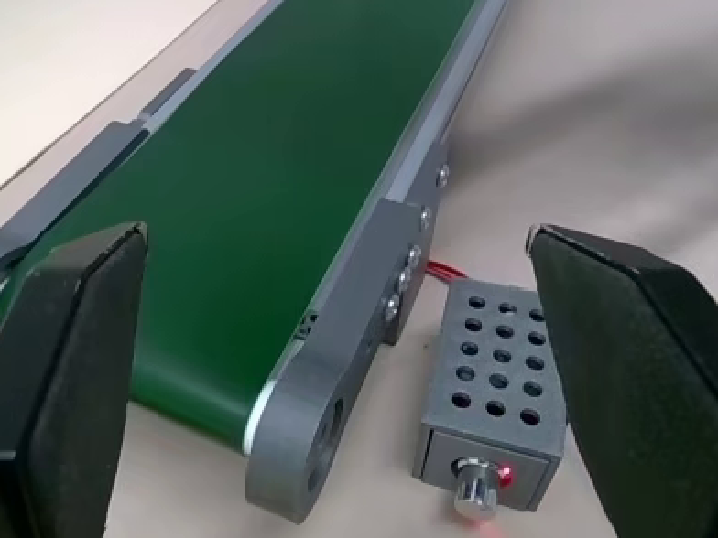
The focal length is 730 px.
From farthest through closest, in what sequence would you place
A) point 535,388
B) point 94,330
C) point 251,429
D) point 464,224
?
point 464,224 → point 535,388 → point 251,429 → point 94,330

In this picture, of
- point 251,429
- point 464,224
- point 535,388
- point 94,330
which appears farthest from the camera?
point 464,224

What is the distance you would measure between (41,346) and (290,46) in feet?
0.75

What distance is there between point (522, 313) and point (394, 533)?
0.07 meters

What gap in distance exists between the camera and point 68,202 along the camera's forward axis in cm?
20.4

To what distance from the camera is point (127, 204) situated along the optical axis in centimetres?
20.6

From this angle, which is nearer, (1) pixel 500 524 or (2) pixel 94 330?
(2) pixel 94 330

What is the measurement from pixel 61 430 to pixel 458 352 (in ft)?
0.54

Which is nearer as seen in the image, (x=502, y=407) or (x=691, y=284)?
(x=691, y=284)

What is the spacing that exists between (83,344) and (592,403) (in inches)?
2.34

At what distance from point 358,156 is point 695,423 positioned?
16.9 cm

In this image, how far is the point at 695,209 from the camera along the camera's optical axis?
1.048ft

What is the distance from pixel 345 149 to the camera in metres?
0.23

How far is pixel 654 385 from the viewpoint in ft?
0.25

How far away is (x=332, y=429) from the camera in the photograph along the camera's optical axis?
7.04 inches

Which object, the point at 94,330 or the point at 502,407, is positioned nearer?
the point at 94,330

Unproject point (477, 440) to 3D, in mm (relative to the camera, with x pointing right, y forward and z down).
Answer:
(31, 201, 45)

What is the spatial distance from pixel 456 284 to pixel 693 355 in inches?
6.55

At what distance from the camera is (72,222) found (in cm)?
19.8

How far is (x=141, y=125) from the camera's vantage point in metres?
0.23

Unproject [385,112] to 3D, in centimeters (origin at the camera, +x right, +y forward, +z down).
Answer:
(0.9, 24.7, -5.4)

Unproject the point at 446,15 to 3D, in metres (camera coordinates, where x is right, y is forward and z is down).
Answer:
(0.036, 0.295, -0.105)

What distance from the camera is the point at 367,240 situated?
0.20 meters
